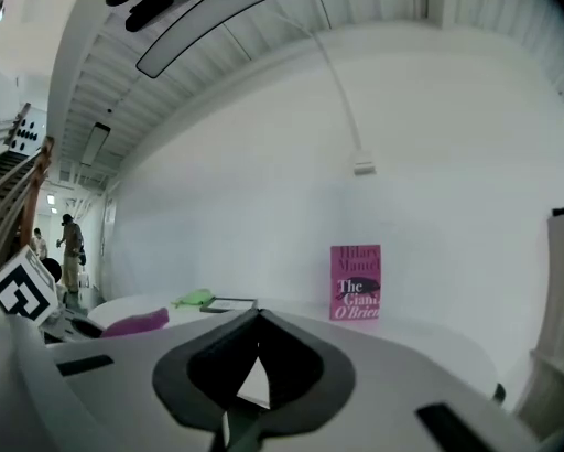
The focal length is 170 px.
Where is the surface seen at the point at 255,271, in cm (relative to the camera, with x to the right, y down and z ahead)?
(-12.4, 21.5, 75.5)

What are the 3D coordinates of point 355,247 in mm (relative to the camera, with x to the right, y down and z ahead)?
(225, 65, 496)

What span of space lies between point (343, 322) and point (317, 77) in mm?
1217

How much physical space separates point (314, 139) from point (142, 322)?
0.88 metres

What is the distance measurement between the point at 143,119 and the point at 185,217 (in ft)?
5.35

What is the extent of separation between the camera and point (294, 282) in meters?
0.68

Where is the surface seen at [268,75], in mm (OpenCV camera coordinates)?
(-67, -1074, 955)

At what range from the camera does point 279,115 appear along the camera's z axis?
0.86 m

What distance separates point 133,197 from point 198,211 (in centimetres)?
124.3

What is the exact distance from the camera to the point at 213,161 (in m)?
0.99

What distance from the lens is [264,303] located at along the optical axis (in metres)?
0.66

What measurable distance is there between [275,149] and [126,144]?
2528 millimetres

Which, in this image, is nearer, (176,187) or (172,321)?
(172,321)

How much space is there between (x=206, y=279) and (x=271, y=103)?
1.12m

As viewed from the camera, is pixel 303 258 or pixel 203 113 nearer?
pixel 303 258

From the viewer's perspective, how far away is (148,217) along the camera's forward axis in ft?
4.00

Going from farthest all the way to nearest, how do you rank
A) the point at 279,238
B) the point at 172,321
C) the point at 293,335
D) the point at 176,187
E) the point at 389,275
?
the point at 176,187 > the point at 279,238 > the point at 389,275 > the point at 172,321 > the point at 293,335

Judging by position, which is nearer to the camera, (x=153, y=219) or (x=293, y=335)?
(x=293, y=335)

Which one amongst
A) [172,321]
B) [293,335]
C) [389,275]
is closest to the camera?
[293,335]

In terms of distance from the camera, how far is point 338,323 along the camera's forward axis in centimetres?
45.0

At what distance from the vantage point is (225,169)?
0.93 metres

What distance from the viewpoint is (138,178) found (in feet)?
4.82

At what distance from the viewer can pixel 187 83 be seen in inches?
45.82
